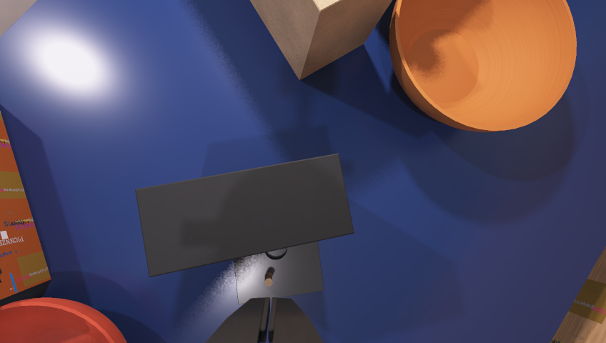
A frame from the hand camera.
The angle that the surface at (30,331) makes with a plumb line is 63 degrees.
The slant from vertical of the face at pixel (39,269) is 0 degrees.
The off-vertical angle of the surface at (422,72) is 90 degrees.
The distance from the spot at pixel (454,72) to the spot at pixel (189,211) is 0.383 m.
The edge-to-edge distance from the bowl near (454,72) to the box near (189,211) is 0.130 m.
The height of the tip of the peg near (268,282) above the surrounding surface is 0.025 m.
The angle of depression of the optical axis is 82 degrees.
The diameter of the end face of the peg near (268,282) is 0.008 m.
